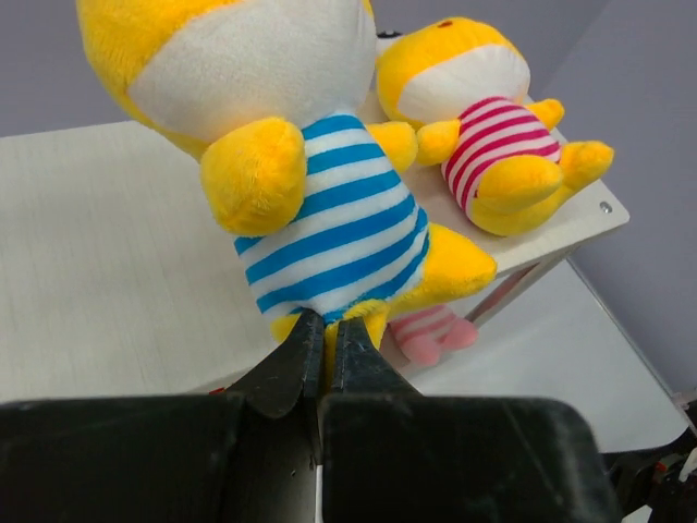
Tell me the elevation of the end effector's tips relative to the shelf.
The drop is 9.7 cm.

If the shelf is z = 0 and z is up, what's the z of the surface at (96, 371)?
Its height is 0.0 cm.

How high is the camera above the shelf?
The camera is at 23.1 cm.

